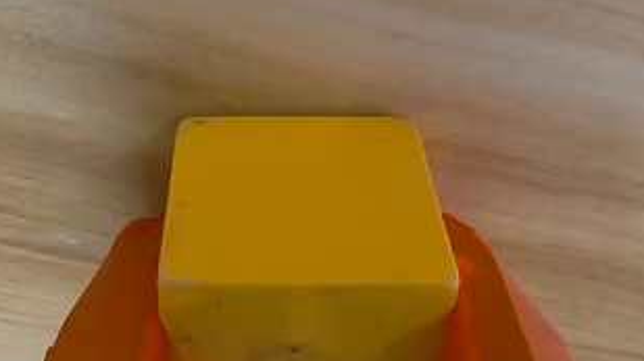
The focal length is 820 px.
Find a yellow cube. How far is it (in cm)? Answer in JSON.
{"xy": [307, 284], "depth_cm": 11.1}
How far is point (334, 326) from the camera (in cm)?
11.6
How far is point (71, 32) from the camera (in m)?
0.125
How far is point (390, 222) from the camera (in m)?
0.118
